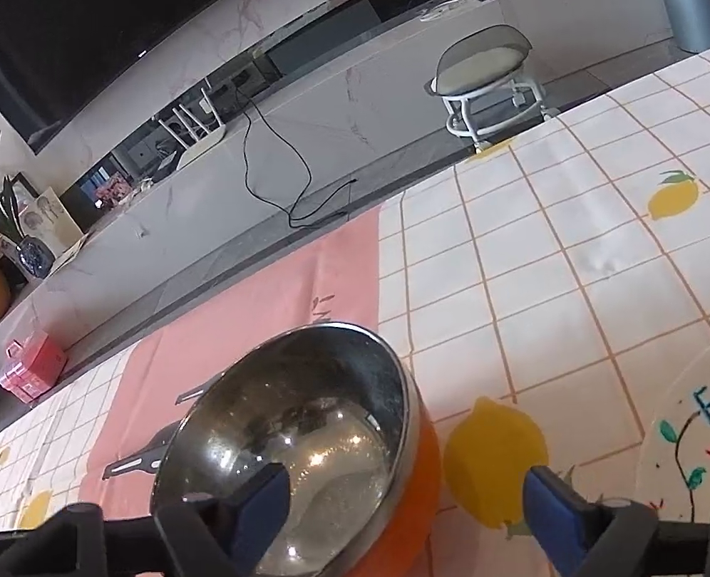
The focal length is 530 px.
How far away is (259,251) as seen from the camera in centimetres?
156.4

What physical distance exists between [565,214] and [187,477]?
0.257 metres

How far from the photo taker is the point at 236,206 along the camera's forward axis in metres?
1.711

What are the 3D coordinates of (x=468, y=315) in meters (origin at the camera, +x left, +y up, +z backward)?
(-0.063, -0.015, -0.291)

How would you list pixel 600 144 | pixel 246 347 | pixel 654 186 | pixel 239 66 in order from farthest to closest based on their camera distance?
pixel 239 66
pixel 246 347
pixel 600 144
pixel 654 186

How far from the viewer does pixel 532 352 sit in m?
0.248

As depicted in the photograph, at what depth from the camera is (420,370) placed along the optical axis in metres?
0.282

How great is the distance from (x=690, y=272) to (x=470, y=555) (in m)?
0.171

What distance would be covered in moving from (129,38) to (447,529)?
178.4 centimetres

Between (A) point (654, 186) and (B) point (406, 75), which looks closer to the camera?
(A) point (654, 186)

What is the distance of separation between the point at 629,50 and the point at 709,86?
1259 mm

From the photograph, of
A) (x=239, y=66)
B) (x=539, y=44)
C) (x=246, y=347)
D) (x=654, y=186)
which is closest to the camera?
(x=654, y=186)

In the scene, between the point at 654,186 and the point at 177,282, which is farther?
the point at 177,282

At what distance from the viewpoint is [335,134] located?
156.0cm

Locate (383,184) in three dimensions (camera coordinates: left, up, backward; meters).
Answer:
(-0.074, 0.286, -1.455)

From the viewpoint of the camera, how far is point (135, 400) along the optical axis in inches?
17.44

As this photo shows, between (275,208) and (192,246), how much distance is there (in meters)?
0.334

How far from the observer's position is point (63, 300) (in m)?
1.918

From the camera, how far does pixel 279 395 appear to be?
219mm

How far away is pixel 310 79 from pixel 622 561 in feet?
5.330

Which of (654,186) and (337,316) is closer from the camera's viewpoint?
(654,186)

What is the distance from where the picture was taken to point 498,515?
0.646ft

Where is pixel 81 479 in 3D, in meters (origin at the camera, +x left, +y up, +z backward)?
(0.244, -0.159, -0.404)
